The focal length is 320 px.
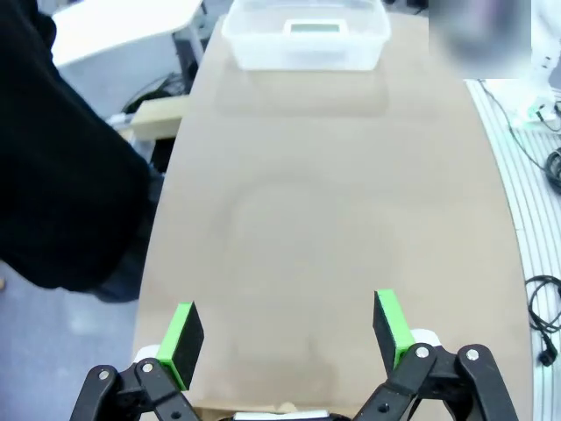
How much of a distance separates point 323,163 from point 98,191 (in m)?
0.408

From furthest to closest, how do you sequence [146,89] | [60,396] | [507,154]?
1. [146,89]
2. [60,396]
3. [507,154]

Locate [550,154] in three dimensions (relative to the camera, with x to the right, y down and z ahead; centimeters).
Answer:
(72.3, -16.5, 63.4)

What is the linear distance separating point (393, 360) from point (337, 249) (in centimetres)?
35.0

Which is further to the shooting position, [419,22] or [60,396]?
[60,396]

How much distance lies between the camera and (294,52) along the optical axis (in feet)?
1.841

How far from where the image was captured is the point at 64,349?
1304 millimetres

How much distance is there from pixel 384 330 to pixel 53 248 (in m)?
0.552

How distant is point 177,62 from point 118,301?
193.0 cm

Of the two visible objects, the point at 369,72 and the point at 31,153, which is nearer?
the point at 31,153

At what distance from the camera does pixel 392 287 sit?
418mm

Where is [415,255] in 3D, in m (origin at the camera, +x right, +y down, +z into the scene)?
(0.192, 0.058, 0.435)

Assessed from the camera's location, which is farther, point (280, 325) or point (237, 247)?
point (237, 247)

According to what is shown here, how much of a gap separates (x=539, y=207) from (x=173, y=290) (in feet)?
2.613

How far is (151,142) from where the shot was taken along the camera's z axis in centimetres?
161.6

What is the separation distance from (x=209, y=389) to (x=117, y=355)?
1.233 metres

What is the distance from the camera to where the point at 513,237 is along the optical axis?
0.430m

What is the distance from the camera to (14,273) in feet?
4.997

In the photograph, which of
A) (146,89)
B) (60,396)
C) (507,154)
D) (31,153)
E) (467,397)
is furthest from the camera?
(146,89)

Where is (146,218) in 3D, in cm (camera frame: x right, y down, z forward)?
(-31.2, 0.7, 68.0)

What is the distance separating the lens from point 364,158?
0.513m

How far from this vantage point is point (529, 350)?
348mm

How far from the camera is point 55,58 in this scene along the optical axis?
2.705ft
